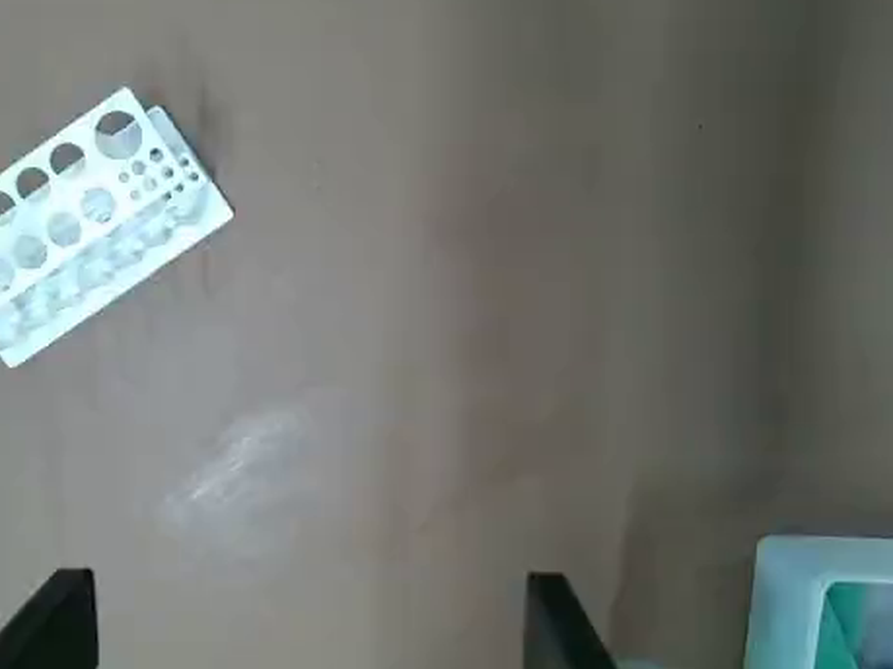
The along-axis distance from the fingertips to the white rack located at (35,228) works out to 34.5 cm.
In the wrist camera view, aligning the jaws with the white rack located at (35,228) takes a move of 20.6 cm to the left and 8.1 cm up.
